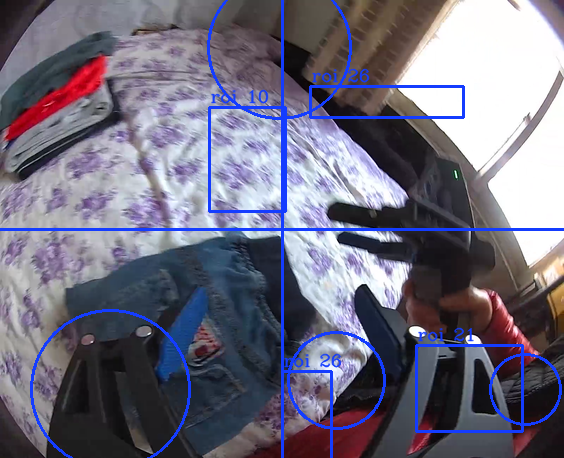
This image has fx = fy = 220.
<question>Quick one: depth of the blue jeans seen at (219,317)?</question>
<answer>about 195 millimetres</answer>
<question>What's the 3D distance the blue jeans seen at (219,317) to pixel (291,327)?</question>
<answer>about 80 millimetres</answer>
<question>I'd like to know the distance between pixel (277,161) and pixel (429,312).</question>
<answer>about 352 millimetres</answer>
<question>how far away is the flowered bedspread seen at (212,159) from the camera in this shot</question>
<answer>about 338 millimetres</answer>
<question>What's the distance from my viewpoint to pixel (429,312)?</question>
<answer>about 157 millimetres</answer>
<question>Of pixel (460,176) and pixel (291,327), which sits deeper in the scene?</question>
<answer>pixel (291,327)</answer>
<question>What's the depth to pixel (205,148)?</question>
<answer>about 344 millimetres</answer>
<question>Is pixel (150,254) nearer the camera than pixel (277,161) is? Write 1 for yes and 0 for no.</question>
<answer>1</answer>
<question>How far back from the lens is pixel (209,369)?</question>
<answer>about 165 millimetres</answer>
